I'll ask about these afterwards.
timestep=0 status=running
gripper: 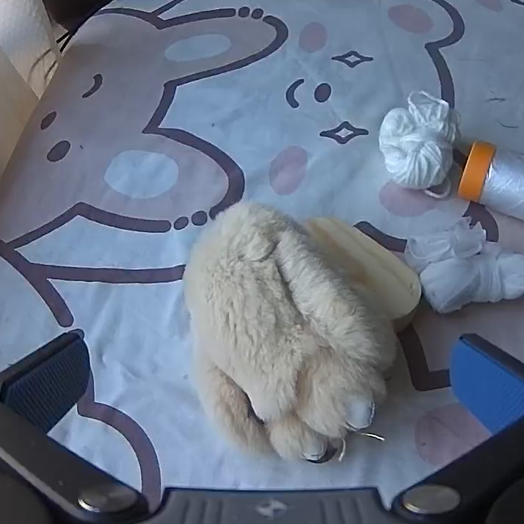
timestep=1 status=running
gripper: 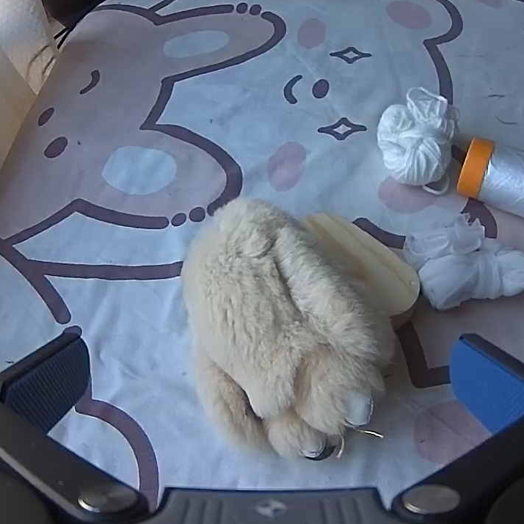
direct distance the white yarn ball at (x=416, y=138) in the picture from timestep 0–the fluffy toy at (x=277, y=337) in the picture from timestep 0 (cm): 18.6
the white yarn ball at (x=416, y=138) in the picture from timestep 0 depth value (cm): 37.5
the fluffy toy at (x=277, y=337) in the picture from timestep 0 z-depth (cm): 26.6
